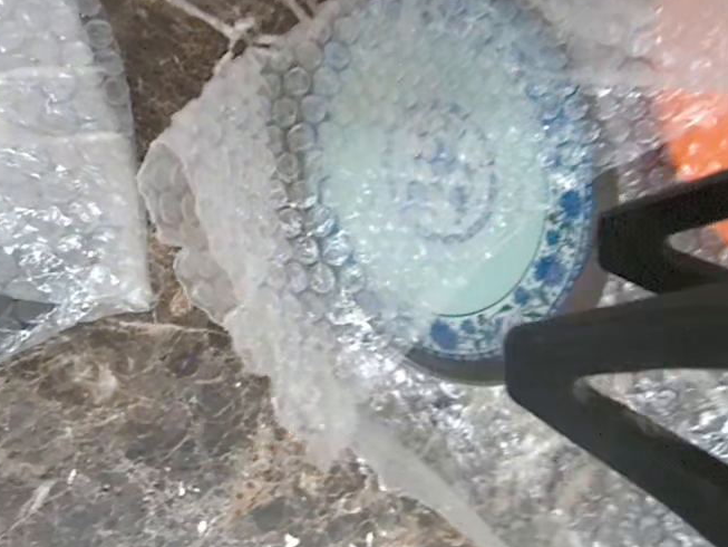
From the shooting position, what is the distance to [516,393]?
16.8 centimetres

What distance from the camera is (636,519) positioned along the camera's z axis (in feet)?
1.14

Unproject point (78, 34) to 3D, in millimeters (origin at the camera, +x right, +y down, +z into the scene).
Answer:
(-86, -68, 212)

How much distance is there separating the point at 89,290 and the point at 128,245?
0.058ft

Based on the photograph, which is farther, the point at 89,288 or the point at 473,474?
the point at 473,474

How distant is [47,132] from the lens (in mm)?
198

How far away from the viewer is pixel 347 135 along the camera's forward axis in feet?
0.88

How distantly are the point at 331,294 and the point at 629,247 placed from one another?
0.10 meters

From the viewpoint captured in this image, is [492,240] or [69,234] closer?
[69,234]

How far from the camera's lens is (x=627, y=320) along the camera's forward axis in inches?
5.78

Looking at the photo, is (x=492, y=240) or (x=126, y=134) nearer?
(x=126, y=134)

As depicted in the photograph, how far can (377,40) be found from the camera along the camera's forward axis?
0.28 m

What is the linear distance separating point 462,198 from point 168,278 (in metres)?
0.12

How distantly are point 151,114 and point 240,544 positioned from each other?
0.14 meters

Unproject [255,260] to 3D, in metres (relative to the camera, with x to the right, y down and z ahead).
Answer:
(-0.038, -0.004, 0.252)

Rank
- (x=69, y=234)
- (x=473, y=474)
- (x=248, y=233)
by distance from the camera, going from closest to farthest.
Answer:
(x=69, y=234), (x=248, y=233), (x=473, y=474)

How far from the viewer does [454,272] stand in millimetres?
299

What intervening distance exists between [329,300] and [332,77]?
73 mm

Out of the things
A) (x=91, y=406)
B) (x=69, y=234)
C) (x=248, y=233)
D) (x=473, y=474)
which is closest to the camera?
(x=69, y=234)

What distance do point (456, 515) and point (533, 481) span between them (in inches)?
1.54

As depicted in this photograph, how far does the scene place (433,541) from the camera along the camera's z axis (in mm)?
293

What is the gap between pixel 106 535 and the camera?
0.22 m

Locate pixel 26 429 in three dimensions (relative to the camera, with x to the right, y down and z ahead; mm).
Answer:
(-102, 45, 212)
